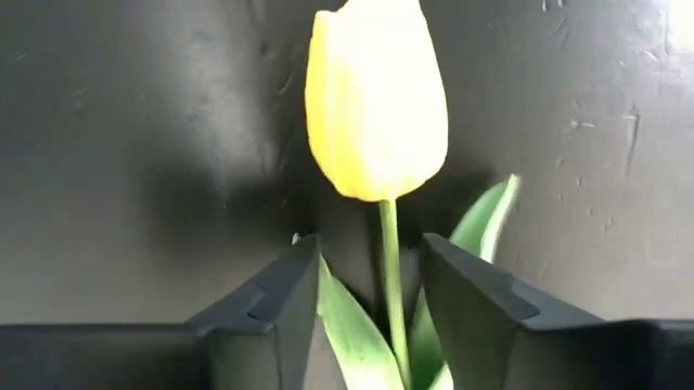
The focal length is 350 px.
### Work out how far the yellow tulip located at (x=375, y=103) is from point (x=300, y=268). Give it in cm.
Looks like 4.1 centimetres.

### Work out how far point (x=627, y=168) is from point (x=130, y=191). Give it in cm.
Looks like 16.3 centimetres.

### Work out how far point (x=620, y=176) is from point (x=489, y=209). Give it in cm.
Looks like 5.9 centimetres.

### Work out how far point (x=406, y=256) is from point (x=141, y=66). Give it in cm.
Looks like 9.8 centimetres.

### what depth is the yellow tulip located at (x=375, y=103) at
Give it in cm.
Its depth is about 8.0 centimetres.

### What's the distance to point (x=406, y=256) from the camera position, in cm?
11.9 centimetres, roughly.

